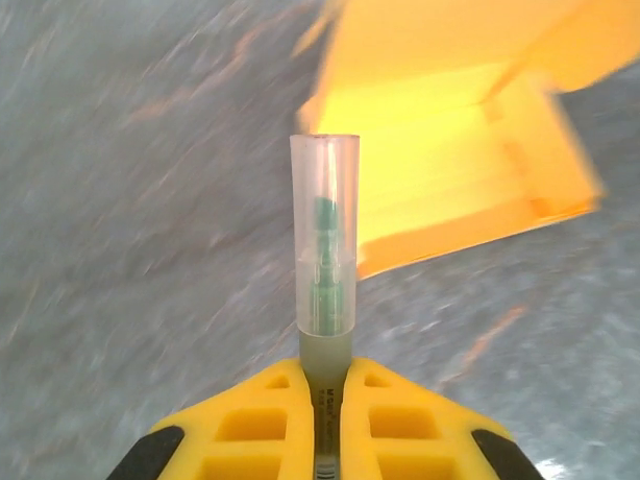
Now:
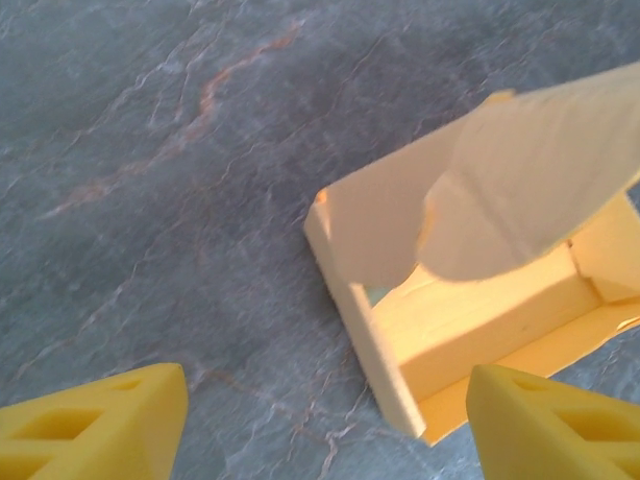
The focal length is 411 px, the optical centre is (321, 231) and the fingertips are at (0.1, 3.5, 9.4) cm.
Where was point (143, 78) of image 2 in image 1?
[192, 36]
